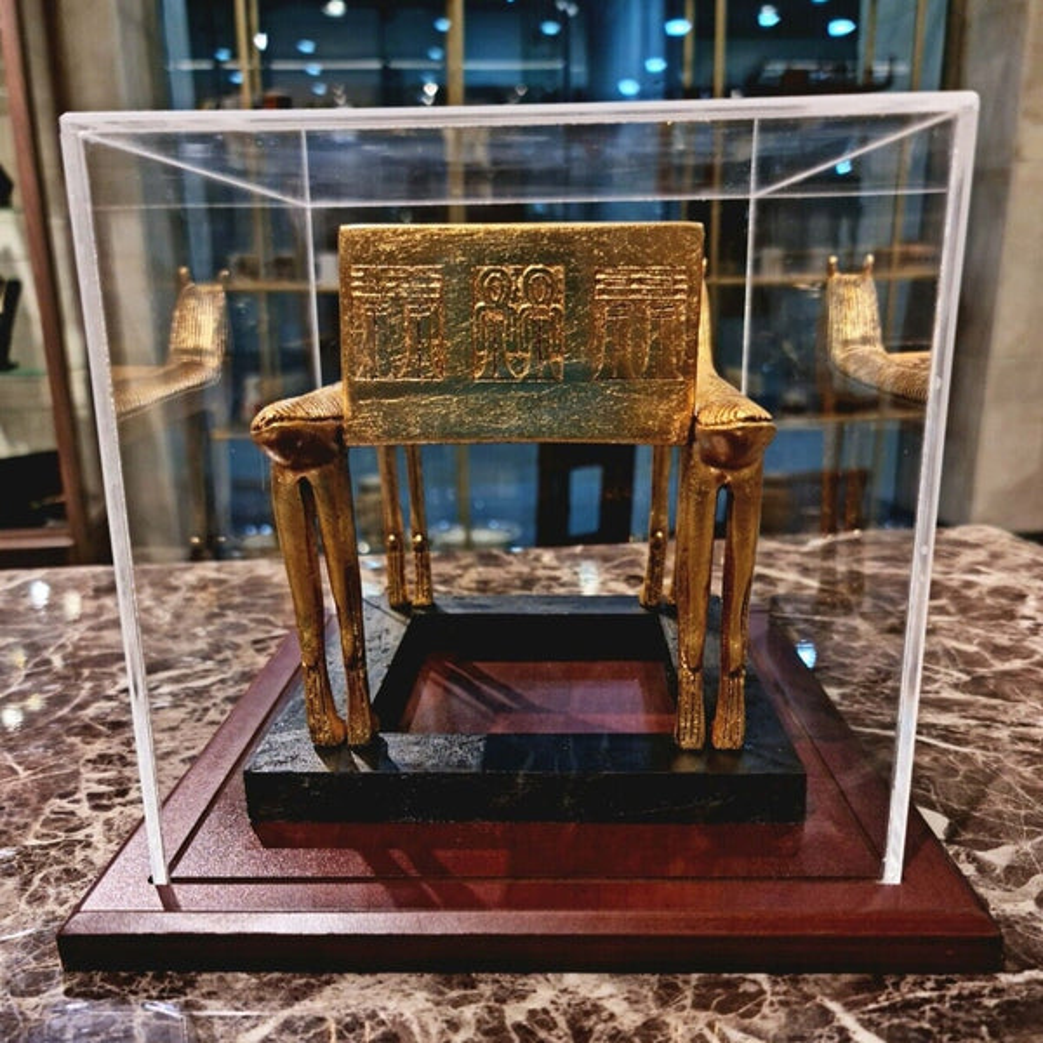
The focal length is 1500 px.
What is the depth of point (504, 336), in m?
0.319
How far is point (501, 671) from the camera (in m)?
0.415
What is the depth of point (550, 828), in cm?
34.0
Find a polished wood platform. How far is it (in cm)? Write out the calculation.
Pixel: (539, 876)
Edges: (80, 904), (956, 876)
Apparent size = sqrt((956 - 80)**2 + (904 - 876)**2) = 876 px
True size ~ 18.5 cm
Depth = focal length * true size / apparent size = 1500 * 18.5 / 876 = 31.7 cm
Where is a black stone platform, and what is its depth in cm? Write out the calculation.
Pixel: (525, 727)
Edges: (275, 727), (781, 727)
Apparent size = 781 - 275 = 506 px
True size ~ 11.9 cm
Depth = focal length * true size / apparent size = 1500 * 11.9 / 506 = 35.3 cm
